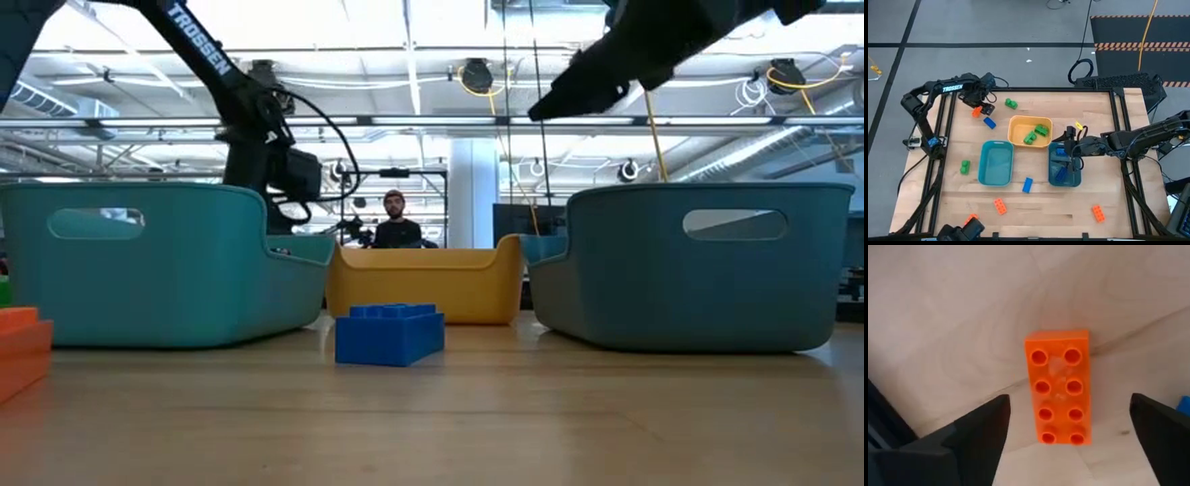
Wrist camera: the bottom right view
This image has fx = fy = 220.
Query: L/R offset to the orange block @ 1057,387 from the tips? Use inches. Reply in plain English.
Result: Taken left-right from the claw, the orange block @ 1057,387 is located 0.3 in left.
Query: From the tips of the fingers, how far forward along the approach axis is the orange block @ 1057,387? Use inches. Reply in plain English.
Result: The orange block @ 1057,387 lies ahead of the gripper tips, along the gripper axis, by 0.4 in.
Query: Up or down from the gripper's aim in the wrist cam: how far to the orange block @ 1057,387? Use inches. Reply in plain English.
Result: Aligning the fingers with the orange block @ 1057,387, as seen in the wrist camera, takes a vertical move of 0.2 in up.
